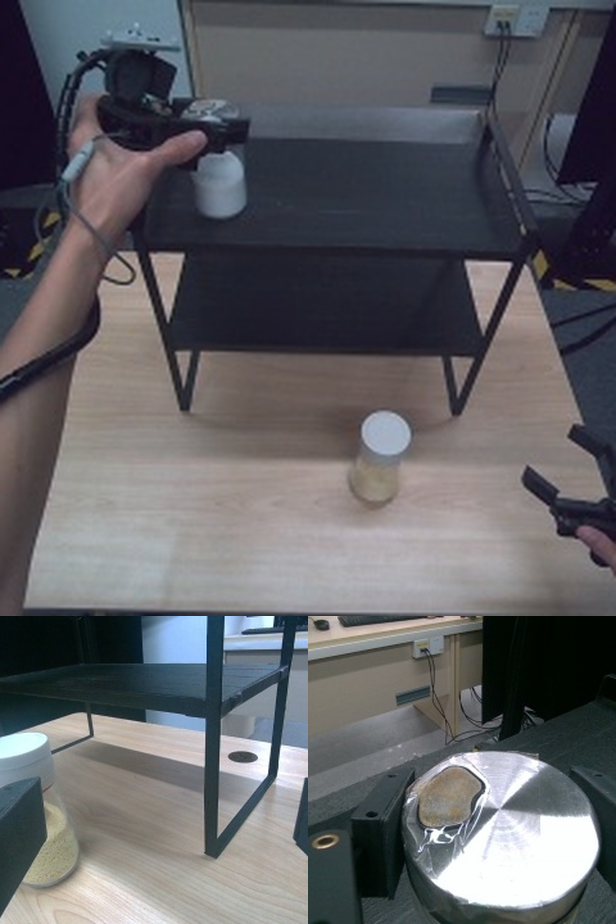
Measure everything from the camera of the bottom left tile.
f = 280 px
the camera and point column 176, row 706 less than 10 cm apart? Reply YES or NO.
NO
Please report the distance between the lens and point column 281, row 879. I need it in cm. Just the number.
25.0
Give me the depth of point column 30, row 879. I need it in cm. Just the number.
24.7
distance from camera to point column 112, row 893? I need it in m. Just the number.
0.246
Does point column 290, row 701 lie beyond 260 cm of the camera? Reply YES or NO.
NO
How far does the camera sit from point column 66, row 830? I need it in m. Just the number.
0.252
